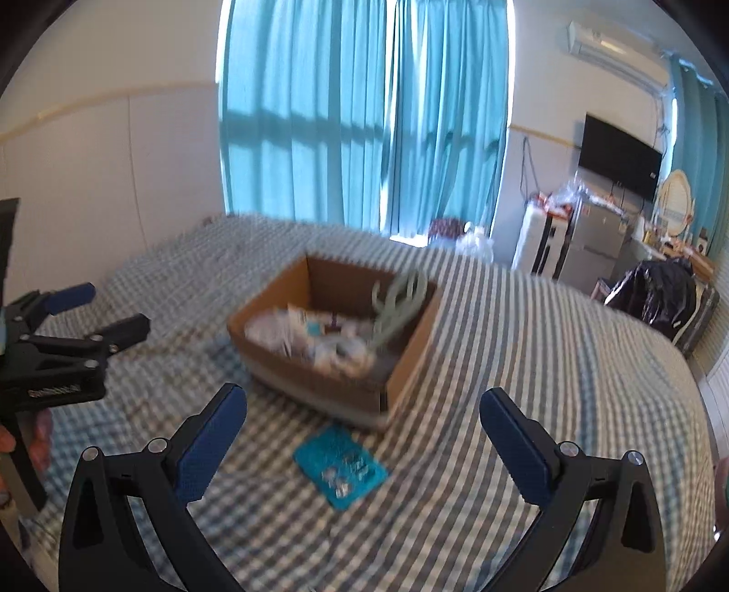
Question: How much distance separates the camera from the spot at pixel (459,276)? I need it in meters.
Answer: 0.55

Question: How much distance separates the camera from the spot at pixel (488,477)? I need it in meters.
Answer: 0.24

Question: How much distance separates the camera from the spot at pixel (445,497)? I need it in meters.
Answer: 0.23

Question: How much distance separates the camera from the spot at pixel (529,130)? I need it in meters.
Answer: 1.49

Question: How much distance separates the camera from the spot at pixel (339,196)? I need it in meters.
Answer: 1.58

